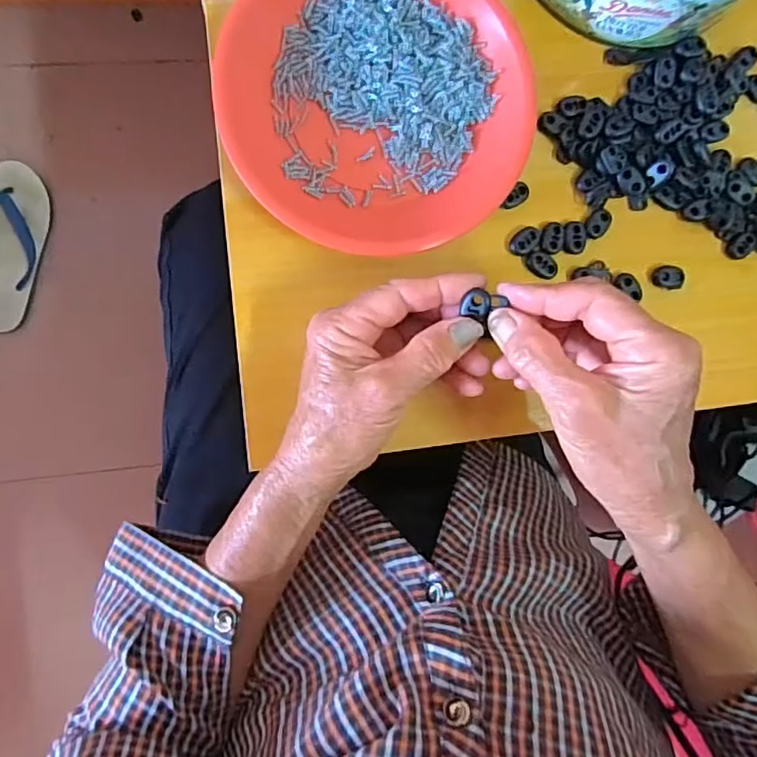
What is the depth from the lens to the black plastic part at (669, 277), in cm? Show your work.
Edges: (648, 277), (685, 277)
Actual size across the view ≈ 2.6 cm
Size in the image = 685 - 648 = 37 px
Focal length ≈ 560 px
Distance from the camera = focal length · actual size / size in the image = 560 · 2.6 / 37 = 39.4 cm
